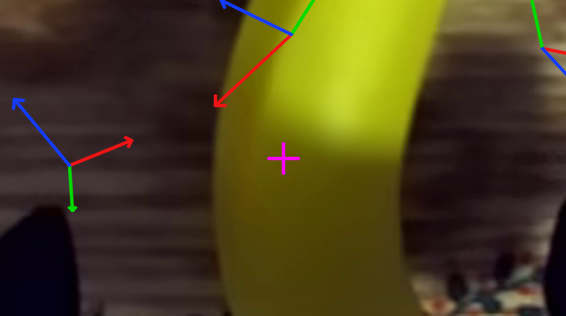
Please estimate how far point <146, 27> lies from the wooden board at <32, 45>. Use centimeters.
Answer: 2.5
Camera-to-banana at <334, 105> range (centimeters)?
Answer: 12.5
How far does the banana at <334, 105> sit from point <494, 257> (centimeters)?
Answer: 6.9
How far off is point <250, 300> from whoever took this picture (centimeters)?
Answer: 14.2
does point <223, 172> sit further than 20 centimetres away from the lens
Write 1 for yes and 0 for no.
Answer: 0
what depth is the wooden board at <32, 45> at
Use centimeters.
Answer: 15.4
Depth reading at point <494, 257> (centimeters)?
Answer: 17.2
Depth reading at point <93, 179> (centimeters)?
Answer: 16.6
